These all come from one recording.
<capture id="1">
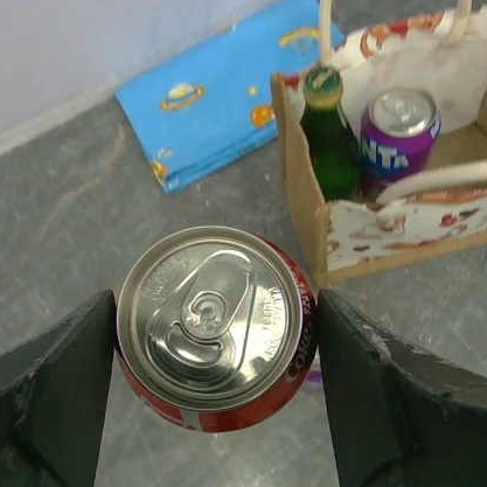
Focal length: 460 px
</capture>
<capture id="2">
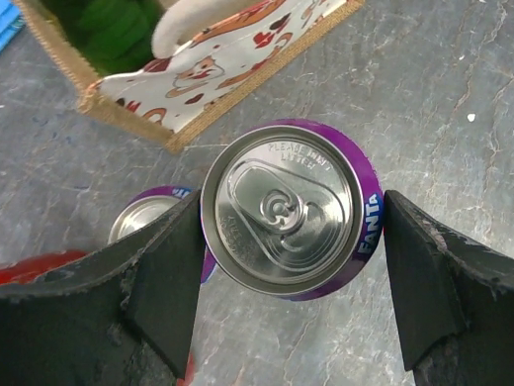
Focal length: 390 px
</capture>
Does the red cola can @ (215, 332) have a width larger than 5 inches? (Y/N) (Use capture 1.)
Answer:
N
